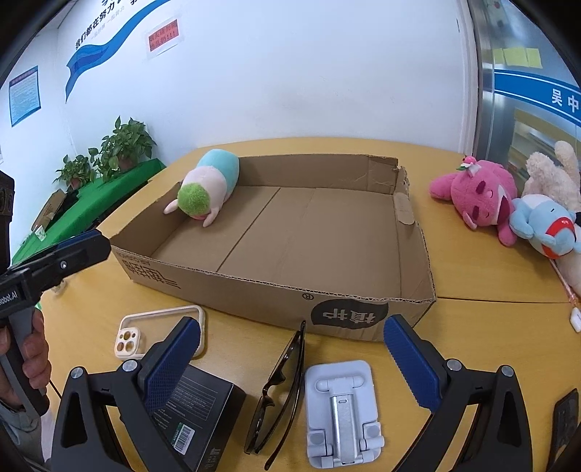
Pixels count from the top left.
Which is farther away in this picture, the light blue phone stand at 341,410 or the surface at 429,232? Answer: The surface at 429,232 is further.
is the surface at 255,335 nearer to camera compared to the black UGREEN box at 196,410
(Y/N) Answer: N.
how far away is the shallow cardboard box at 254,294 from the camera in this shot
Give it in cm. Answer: 20.3 centimetres from the camera.
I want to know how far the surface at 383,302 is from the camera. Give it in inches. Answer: Estimated at 6.3 inches.
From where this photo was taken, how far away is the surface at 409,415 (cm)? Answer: The depth is 14.7 centimetres.
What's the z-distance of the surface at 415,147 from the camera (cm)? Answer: 72.5 centimetres, roughly.
